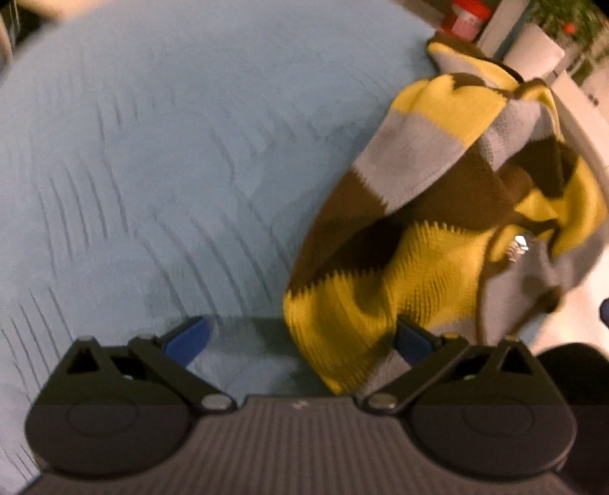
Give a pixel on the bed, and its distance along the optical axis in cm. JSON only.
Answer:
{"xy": [152, 160], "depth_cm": 15.5}

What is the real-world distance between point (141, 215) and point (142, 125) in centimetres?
7.5

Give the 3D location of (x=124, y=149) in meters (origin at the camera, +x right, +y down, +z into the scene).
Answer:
(-0.122, -0.074, 0.154)

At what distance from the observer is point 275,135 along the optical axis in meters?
0.17

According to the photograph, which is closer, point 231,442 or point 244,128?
point 231,442

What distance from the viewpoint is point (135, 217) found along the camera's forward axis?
143 mm

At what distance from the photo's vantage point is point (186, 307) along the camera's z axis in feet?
0.44

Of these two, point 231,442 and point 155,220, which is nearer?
point 231,442

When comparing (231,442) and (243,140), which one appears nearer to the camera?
(231,442)

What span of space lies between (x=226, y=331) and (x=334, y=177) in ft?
0.36

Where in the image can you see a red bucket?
(466, 16)

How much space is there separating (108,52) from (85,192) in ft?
0.63

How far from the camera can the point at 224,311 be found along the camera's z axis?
0.14 meters

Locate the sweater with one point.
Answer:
[437, 213]

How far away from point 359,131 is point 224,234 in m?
0.12

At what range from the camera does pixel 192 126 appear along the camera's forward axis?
0.17 metres

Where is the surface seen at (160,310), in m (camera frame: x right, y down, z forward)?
(-0.073, 0.027, 0.130)

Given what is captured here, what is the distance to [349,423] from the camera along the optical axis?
0.05m

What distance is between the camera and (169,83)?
0.18 metres

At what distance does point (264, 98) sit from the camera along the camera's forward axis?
0.592 feet
